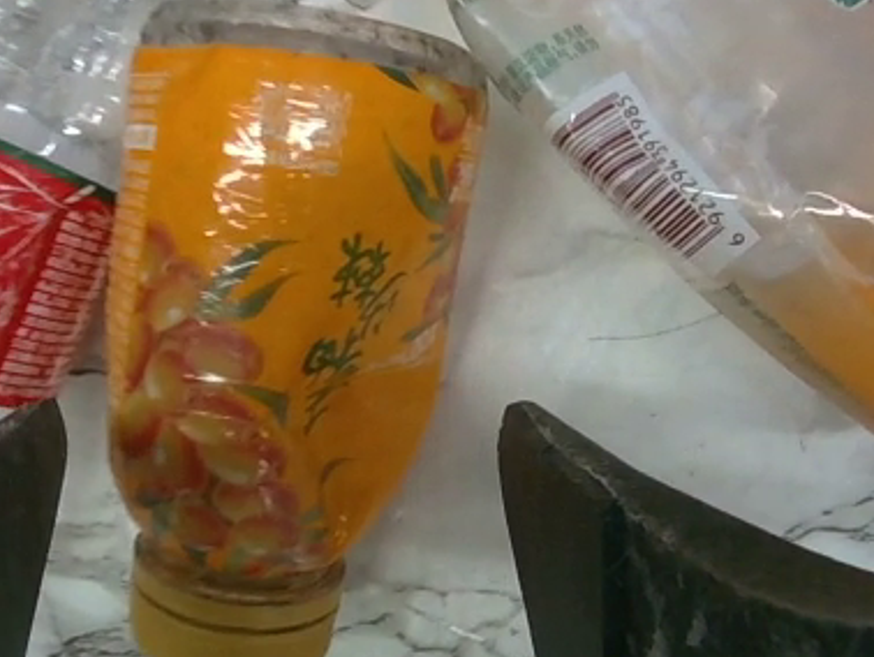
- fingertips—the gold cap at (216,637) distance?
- 0.040 m
